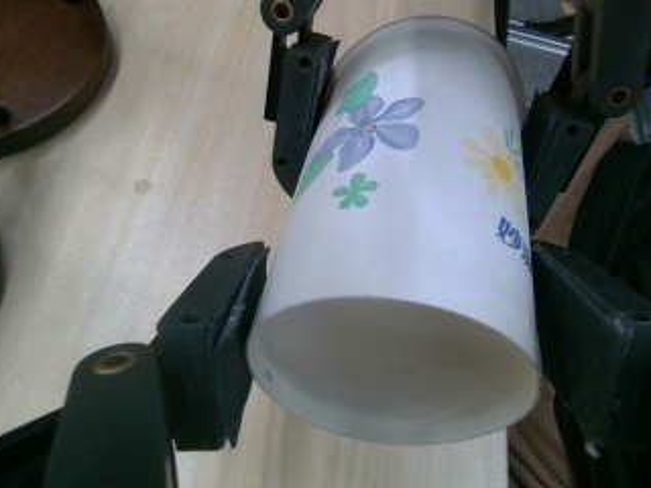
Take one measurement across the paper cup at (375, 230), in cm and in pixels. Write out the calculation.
Physical span: about 4.0 cm
Endpoints: (285, 230), (525, 230)
Span in the image = 525 - 285 = 240 px
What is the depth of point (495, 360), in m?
0.064
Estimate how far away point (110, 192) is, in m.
0.165
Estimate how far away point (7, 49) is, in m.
0.167
